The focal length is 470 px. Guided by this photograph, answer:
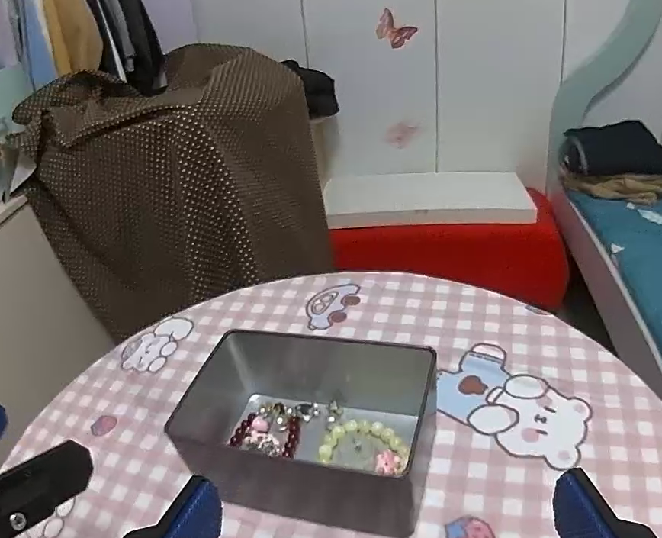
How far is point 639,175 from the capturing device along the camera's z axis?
1159 mm

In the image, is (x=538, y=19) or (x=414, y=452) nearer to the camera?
(x=414, y=452)

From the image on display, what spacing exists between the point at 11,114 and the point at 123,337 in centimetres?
63.9

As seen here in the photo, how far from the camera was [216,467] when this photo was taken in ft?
0.817

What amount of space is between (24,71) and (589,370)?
126.9 cm

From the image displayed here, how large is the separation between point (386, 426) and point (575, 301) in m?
1.250

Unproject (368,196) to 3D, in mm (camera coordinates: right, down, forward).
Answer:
(113, -226, 1452)

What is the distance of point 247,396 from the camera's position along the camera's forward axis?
1.126 ft

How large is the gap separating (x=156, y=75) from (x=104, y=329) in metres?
0.779

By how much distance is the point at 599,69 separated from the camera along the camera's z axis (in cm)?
124.1

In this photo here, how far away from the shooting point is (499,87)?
1373mm

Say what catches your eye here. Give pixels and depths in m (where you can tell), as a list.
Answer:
- yellow-green bead bracelet (364, 444)
- open silver metal tin (314, 494): 0.232 m
- dark red bead bracelet (268, 436)

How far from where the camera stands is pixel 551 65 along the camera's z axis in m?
1.293

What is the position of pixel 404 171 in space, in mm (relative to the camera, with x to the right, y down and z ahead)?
(244, -340, 1589)

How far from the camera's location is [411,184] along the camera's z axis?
1496 millimetres

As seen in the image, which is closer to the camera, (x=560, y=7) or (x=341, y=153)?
(x=560, y=7)

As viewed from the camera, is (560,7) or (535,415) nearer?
(535,415)

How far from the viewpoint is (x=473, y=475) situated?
0.266 meters
